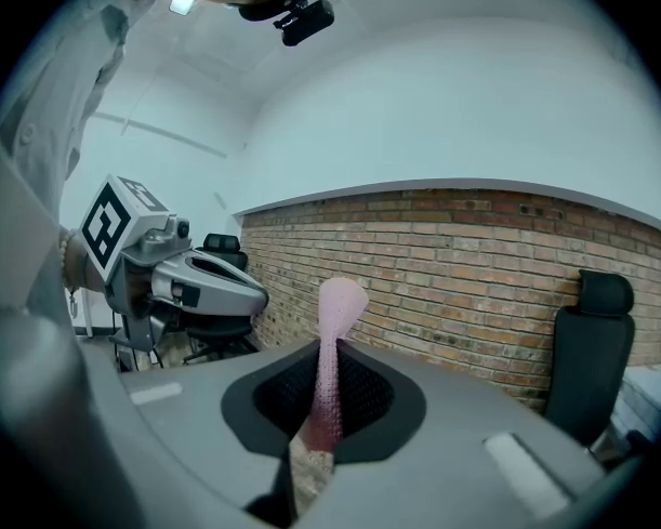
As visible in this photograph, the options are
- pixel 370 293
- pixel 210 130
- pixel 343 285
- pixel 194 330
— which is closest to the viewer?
pixel 343 285

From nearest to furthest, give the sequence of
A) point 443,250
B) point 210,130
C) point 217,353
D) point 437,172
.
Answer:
1. point 437,172
2. point 443,250
3. point 217,353
4. point 210,130

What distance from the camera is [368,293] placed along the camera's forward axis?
2.689 ft

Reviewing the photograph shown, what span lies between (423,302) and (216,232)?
6.817 feet

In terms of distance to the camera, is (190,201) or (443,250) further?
(190,201)

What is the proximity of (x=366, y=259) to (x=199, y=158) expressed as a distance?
214.8 centimetres

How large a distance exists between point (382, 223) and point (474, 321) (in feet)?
2.02

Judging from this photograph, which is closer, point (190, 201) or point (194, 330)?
point (194, 330)

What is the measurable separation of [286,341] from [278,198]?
42.80 inches

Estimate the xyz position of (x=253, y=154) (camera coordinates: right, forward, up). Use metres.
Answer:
(-0.872, 1.538, 1.251)

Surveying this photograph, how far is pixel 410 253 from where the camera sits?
70.7 centimetres

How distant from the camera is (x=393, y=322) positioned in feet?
2.40

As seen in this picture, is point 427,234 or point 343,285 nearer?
point 343,285

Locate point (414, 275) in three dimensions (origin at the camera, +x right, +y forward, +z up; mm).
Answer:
(382, 691, -50)

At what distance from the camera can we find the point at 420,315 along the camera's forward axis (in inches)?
25.99

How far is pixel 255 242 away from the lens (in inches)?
61.26

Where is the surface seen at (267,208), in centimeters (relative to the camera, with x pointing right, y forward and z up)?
(-54.9, 133.1, 49.1)

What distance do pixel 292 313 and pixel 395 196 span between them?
101.0cm

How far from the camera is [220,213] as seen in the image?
1668 mm

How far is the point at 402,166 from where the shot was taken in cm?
60.1

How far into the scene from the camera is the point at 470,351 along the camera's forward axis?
51.4 centimetres

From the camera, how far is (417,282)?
68.3 centimetres

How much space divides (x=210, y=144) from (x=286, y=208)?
4.816 ft
